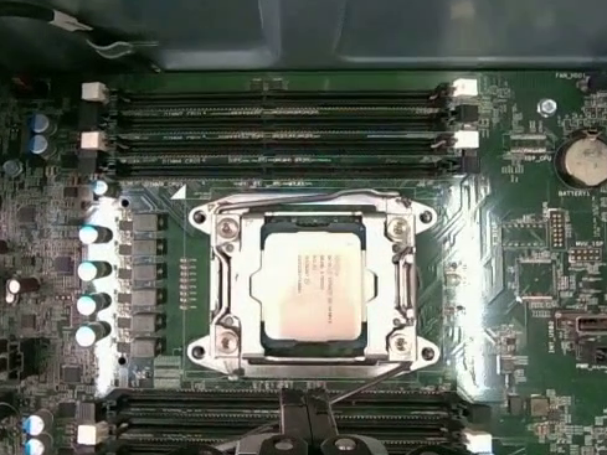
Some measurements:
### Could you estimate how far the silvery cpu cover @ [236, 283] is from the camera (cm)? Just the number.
19.9

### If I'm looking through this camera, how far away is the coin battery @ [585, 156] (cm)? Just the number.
20.4

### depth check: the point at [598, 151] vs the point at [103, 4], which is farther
point at [598, 151]

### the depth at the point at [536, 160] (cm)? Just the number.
21.0

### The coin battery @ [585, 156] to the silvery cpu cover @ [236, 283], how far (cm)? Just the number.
15.1

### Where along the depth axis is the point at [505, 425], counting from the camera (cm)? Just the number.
20.5

